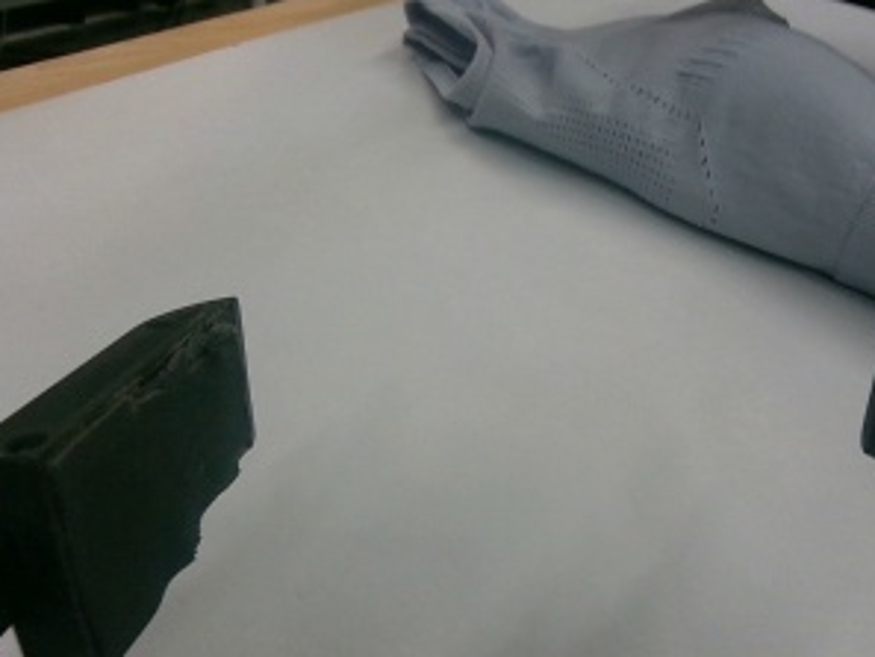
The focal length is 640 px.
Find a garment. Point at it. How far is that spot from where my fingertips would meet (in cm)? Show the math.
Where the fingertips would meet: pixel (552, 346), depth ≈ 11.4 cm
Garment: pixel (729, 139), depth ≈ 25.0 cm
Forward = object depth - fingertip depth = 25.0 - 11.4 = 13.6 cm
Right of the fingertips ≈ 8.1 cm
Down from the fingertips ≈ -7.2 cm
Total distance = sqrt(forward^2 + right^2 + down^2) = sqrt(13.6^2 + 8.1^2 + (-7.2)^2) = 17.4 cm
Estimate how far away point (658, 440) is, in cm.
19.4
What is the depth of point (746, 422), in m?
0.20
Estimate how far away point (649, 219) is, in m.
0.28
